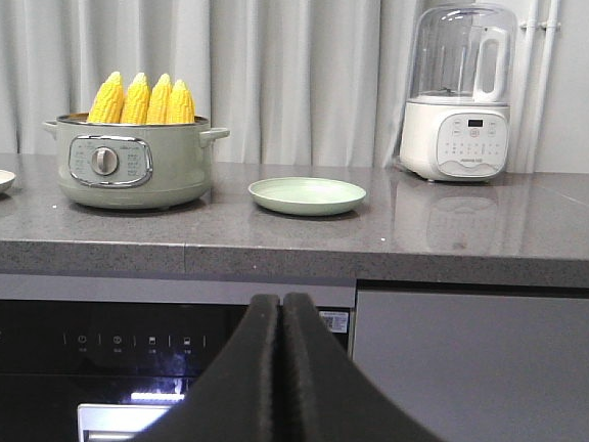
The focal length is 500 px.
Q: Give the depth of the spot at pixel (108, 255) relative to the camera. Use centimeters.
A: 64.2 cm
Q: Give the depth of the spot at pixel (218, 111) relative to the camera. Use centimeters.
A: 123.0 cm
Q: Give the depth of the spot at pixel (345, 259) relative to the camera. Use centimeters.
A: 65.3 cm
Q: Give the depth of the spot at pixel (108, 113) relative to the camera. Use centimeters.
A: 84.5 cm
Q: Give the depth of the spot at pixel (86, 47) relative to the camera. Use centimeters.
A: 115.9 cm
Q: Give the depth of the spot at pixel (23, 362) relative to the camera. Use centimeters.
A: 69.6 cm
